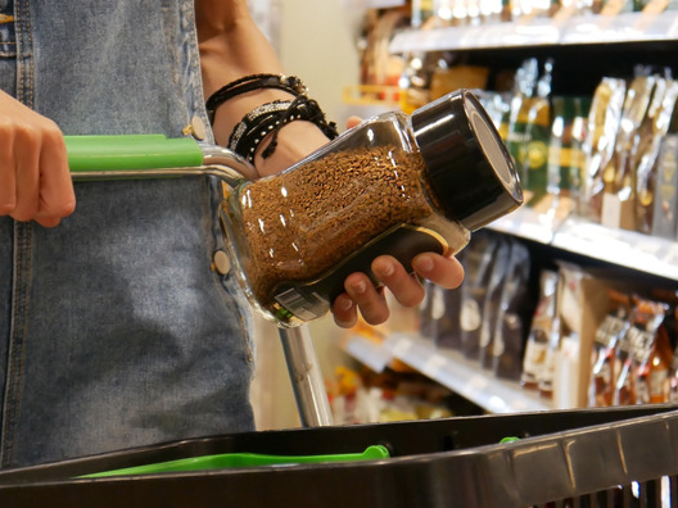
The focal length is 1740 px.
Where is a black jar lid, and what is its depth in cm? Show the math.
Pixel: (466, 159)
Opposite edges: (438, 99), (495, 218)
Apparent size = sqrt((495 - 438)^2 + (218 - 99)^2) = 132 px
True size ≈ 6.9 cm
Distance = focal length * true size / apparent size = 1740 * 6.9 / 132 = 91.0 cm
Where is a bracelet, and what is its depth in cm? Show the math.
Pixel: (275, 123)
Opposite edges: (227, 141), (320, 109)
Apparent size = sqrt((320 - 227)^2 + (141 - 109)^2) = 98 px
True size ≈ 6.0 cm
Distance = focal length * true size / apparent size = 1740 * 6.0 / 98 = 106.5 cm
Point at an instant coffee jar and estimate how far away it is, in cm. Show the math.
Pixel: (367, 204)
Opposite edges: (234, 268), (501, 140)
Apparent size = sqrt((501 - 234)^2 + (268 - 140)^2) = 296 px
True size ≈ 16.0 cm
Distance = focal length * true size / apparent size = 1740 * 16.0 / 296 = 94.1 cm
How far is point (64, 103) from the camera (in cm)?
102.3
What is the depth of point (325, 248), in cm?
94.4
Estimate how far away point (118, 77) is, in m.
1.03
